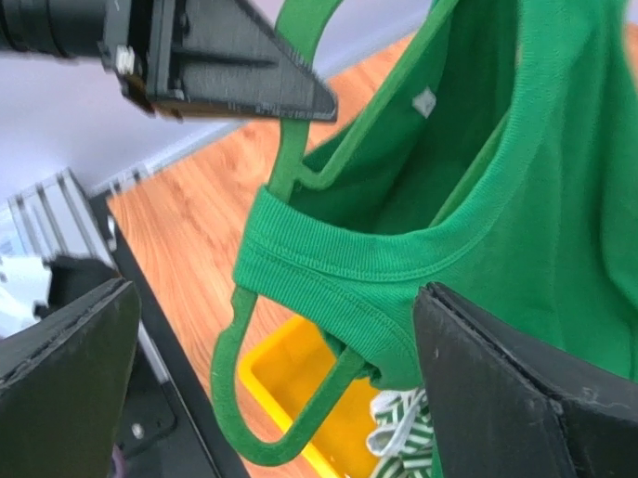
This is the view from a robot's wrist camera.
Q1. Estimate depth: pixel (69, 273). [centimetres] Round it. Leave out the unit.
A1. 50

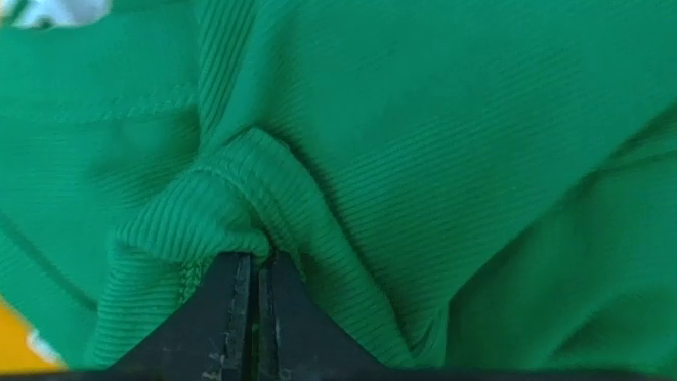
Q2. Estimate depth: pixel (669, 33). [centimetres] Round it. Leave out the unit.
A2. 15

